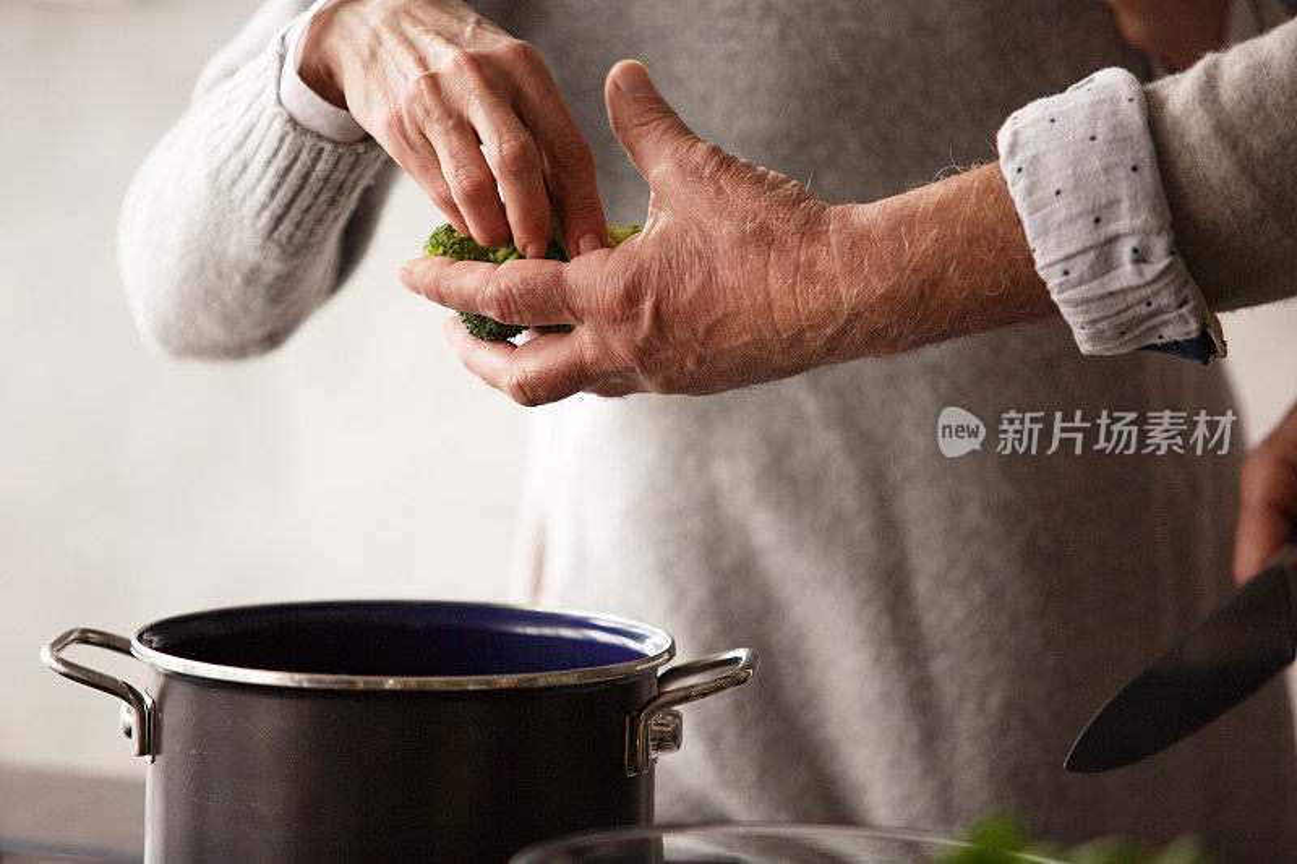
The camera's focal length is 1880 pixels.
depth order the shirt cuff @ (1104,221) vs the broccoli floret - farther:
The broccoli floret.
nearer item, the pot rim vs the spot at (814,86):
The pot rim.
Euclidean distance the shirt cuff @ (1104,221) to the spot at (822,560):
47.0 cm.
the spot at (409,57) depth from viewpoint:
87.9 cm.
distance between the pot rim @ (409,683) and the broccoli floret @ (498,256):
25.6 cm.
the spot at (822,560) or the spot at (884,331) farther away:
The spot at (822,560).
